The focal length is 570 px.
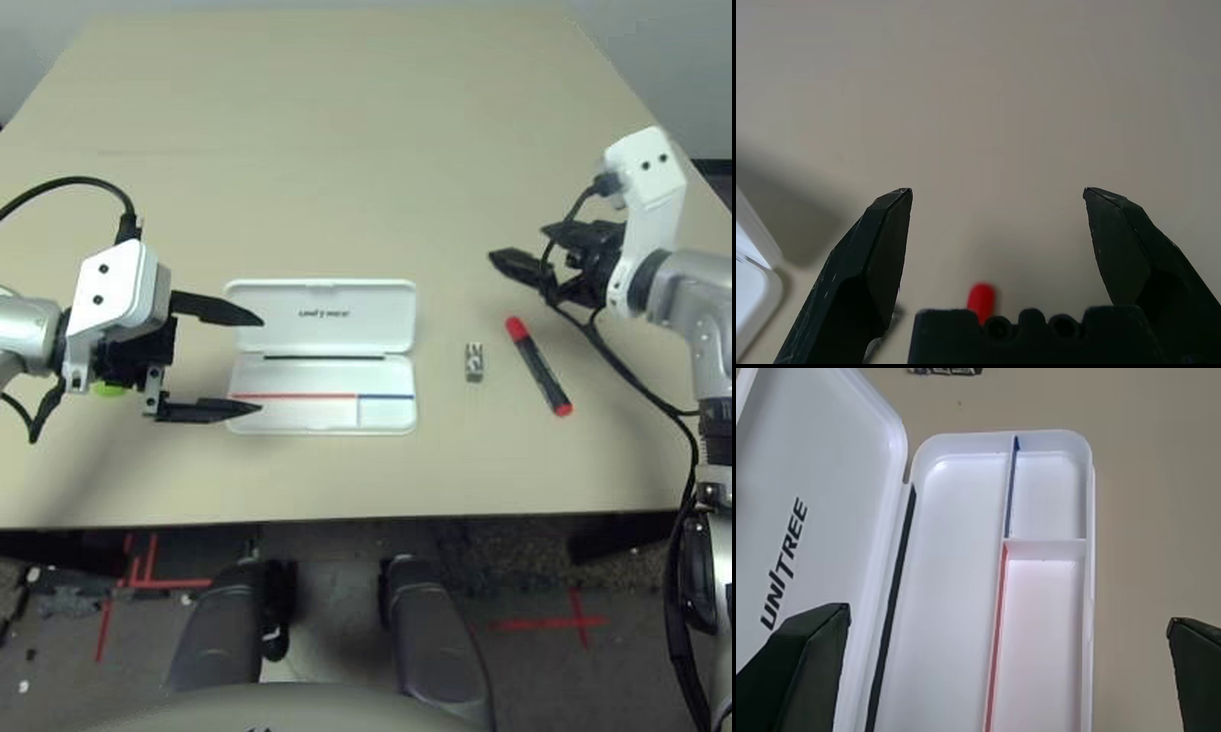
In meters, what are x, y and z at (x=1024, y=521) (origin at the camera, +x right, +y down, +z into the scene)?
(0.021, -0.012, 0.266)

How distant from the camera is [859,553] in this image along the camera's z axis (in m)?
0.248

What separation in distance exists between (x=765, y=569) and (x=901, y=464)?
0.098m

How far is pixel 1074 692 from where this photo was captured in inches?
8.57

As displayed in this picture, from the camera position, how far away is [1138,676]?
0.218 m

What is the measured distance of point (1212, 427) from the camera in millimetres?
278

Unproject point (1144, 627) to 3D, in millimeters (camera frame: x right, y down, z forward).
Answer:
(67, 32, 229)

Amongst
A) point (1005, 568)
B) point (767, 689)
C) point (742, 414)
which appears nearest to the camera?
point (767, 689)

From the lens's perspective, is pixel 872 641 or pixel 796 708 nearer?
pixel 796 708

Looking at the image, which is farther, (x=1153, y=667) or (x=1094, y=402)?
(x=1094, y=402)

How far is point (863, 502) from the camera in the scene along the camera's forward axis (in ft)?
0.844

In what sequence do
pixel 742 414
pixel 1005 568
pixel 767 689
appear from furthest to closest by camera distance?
pixel 1005 568 > pixel 742 414 > pixel 767 689

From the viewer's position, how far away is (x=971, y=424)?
308mm

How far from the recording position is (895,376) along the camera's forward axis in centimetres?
34.1

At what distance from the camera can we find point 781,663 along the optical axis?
0.092 m

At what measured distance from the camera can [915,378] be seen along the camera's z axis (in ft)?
1.105

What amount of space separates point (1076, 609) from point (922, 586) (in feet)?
0.227

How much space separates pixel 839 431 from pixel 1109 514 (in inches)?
4.95

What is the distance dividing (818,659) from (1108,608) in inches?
6.25

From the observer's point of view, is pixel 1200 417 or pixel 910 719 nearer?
pixel 910 719

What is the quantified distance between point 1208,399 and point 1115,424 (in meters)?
0.046

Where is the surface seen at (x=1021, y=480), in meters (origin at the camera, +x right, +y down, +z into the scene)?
(0.021, -0.033, 0.279)

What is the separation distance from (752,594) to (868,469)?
0.090 m
